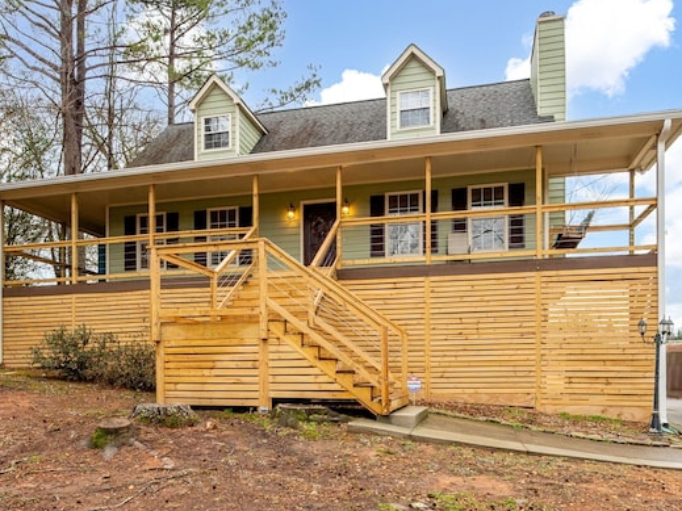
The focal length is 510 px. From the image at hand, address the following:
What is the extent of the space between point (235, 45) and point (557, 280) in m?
13.4

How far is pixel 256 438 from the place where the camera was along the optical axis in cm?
559

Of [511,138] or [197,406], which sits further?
[511,138]

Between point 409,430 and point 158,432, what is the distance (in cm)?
289

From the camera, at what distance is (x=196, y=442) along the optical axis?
5.29 m

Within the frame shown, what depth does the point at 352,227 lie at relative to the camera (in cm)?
1121

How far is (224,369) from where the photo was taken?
268 inches

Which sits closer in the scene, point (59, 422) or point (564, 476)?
point (564, 476)

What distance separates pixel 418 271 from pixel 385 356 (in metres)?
2.69

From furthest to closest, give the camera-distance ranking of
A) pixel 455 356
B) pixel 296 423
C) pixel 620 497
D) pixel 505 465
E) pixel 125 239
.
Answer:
pixel 125 239, pixel 455 356, pixel 296 423, pixel 505 465, pixel 620 497

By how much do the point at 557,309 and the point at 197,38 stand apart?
1480 centimetres

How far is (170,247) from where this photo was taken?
680 centimetres

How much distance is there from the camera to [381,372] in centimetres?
626

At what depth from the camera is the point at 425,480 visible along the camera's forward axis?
4492 millimetres

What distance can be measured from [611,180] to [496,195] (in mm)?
4020

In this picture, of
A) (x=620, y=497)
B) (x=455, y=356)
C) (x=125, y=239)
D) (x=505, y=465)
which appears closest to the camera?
(x=620, y=497)

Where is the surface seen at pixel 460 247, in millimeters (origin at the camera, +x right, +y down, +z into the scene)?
(2443, -158, 10340)

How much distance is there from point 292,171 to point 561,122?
4836 millimetres

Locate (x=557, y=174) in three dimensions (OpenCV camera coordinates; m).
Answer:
(4.59, -1.72, 10.75)

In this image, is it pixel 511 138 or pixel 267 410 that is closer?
pixel 267 410

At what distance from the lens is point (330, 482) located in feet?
14.2

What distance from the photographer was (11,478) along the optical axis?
4333 millimetres

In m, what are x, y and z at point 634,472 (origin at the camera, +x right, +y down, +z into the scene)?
(2.99, 2.22, 5.15)
